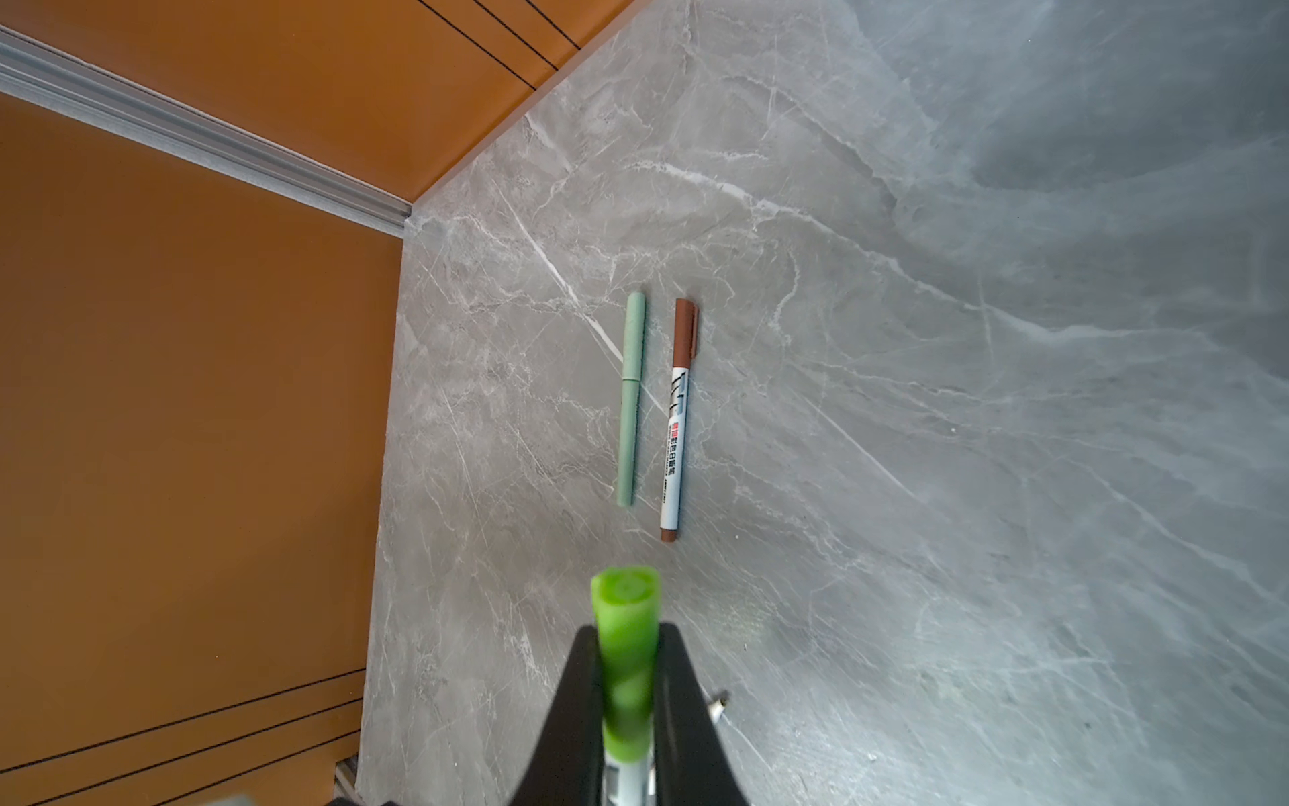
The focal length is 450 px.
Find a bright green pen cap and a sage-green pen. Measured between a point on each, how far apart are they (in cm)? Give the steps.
Bright green pen cap: at (624, 589), depth ≈ 8.2 cm
Sage-green pen: at (633, 340), depth ≈ 31.1 cm
Offset across the image ≈ 6.7 cm
Depth offset = 31.1 - 8.2 = 22.9 cm
Straight-line distance = sqrt(offset across the image^2 + depth offset^2) = sqrt(6.7^2 + 22.9^2) = 23.9 cm
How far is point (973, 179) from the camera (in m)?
0.20
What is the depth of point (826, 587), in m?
0.22
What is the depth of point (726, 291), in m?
0.28
